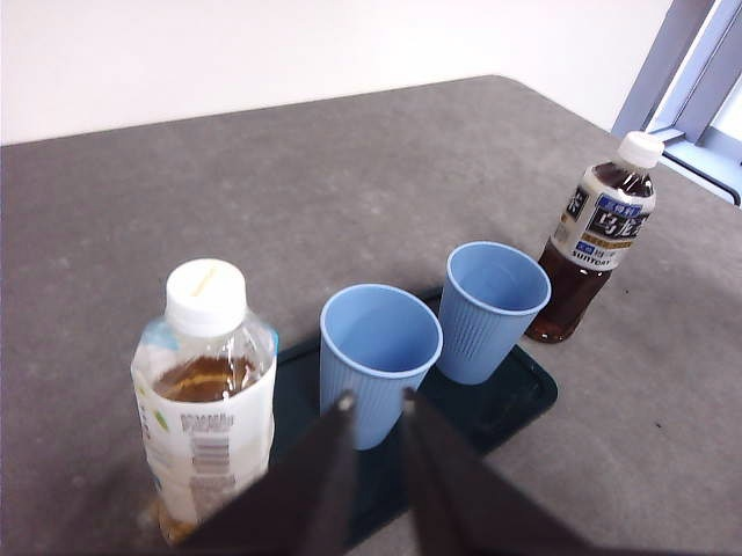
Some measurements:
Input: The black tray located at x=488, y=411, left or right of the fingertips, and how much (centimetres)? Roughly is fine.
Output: right: 9 cm
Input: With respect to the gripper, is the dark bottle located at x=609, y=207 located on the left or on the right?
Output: right
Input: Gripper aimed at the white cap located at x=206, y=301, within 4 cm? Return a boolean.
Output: false
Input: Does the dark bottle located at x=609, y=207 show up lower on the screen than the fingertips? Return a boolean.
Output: false
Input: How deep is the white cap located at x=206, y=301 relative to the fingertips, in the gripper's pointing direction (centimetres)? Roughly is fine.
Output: 9 cm
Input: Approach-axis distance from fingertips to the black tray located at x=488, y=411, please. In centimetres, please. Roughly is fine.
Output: 27 cm
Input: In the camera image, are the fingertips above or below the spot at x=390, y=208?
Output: below
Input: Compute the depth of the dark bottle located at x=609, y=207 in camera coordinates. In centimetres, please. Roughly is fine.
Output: 41 cm
